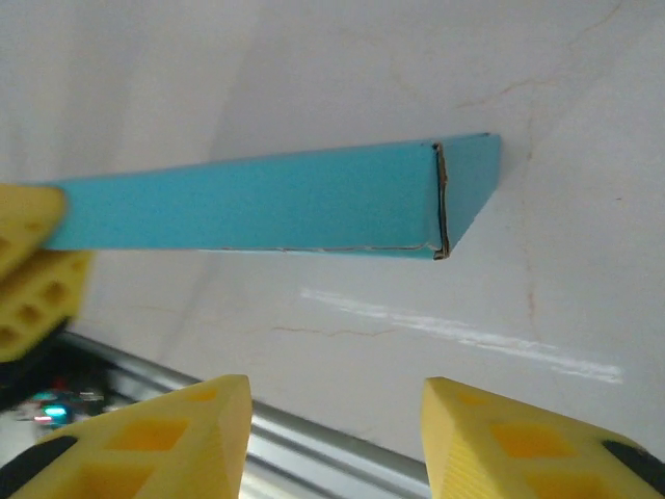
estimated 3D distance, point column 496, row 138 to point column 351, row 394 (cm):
18.4
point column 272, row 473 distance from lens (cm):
32.8
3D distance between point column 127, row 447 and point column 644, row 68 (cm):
23.0
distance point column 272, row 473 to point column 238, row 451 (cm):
28.2
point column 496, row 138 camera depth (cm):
20.1
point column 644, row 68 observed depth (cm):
17.5
